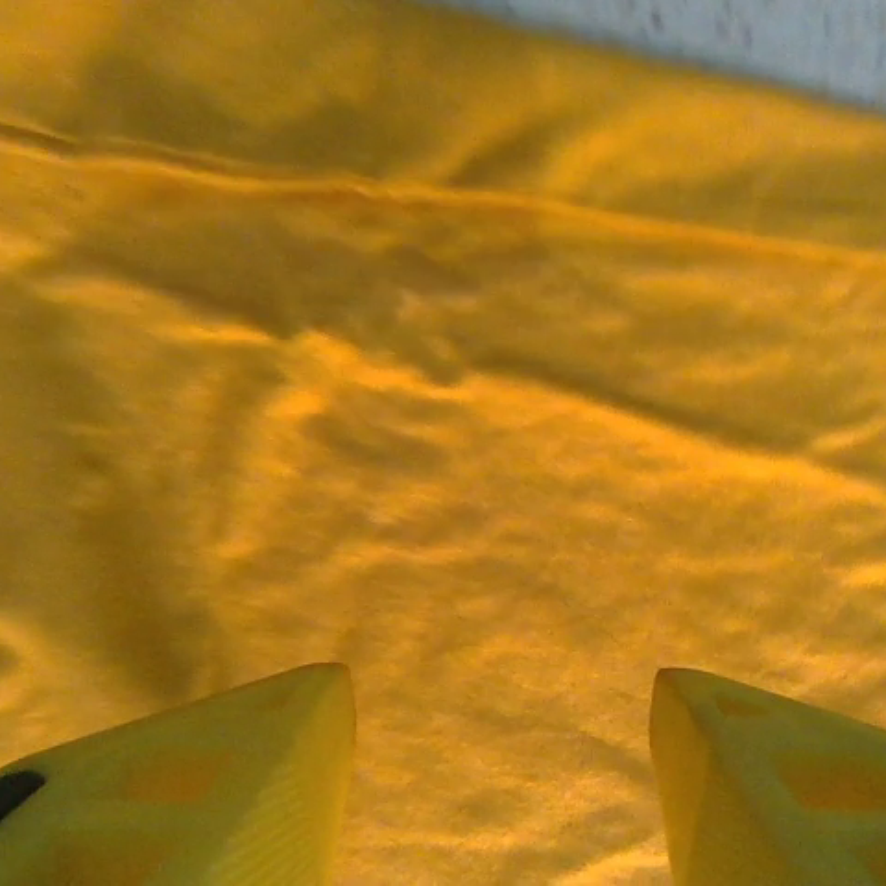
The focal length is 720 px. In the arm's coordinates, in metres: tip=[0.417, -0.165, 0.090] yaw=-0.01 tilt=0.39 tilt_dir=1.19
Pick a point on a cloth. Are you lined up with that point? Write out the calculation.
Cloth: pixel (504, 370)
Going straight down, the gripper lands at: (456, 558)
Error right in the picture ≈ 0.010 m
Error up in the picture ≈ 0.042 m
Picture right, in the arm's axes = (cos(yaw), sin(yaw)) = (cos(-0.01), sin(-0.01)) = (1.000, -0.010)
Picture up, in the arm's axes = (-sin(yaw), cos(yaw)) = (0.010, 1.000)
Move = error right · picture right + error up · picture up = 0.010 · (1.000, -0.010) + 0.042 · (0.010, 1.000) = (0.010, 0.042) m
Target = tip + move = (0.417, -0.165) + (0.010, 0.042) = (0.427, -0.123) m
Length of the move = √(0.010² + 0.042²) = 0.043 m
Lined up (within 0.02 m)? 0.043 ≥ 0.02, so no
